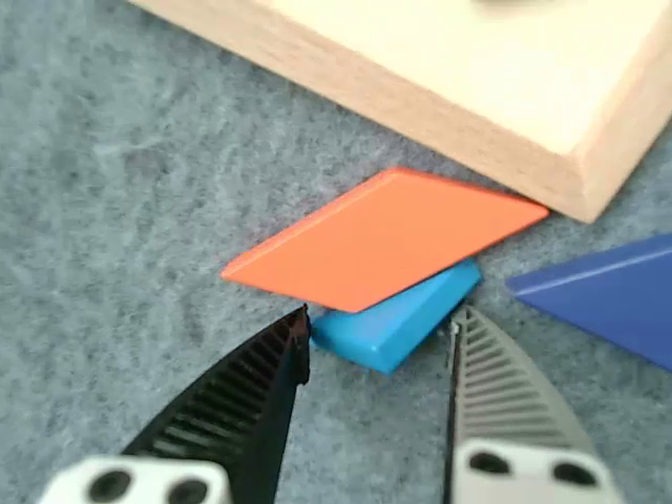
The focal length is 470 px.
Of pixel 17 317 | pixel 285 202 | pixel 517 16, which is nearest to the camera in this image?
pixel 517 16

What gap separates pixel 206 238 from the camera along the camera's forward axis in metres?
0.122

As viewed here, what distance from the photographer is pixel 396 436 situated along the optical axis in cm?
13.6

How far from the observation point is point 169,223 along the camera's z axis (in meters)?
0.121

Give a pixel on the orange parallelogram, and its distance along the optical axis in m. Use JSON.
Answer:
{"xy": [382, 242], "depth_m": 0.106}

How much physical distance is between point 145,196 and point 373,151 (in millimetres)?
58

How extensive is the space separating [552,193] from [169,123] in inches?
3.43

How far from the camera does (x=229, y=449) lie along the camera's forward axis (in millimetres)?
82

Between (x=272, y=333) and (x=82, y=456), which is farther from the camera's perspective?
(x=82, y=456)

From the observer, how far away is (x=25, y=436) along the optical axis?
155 mm

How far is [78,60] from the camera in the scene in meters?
0.110

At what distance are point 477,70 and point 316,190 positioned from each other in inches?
1.71

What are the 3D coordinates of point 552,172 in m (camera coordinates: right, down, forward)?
(0.044, -0.016, 0.097)

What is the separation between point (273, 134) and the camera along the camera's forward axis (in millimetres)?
110

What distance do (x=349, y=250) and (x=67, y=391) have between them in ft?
0.337

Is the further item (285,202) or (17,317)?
(17,317)

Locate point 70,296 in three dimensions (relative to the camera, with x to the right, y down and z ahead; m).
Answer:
(-0.074, 0.012, 0.133)

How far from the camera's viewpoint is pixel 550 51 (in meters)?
0.095
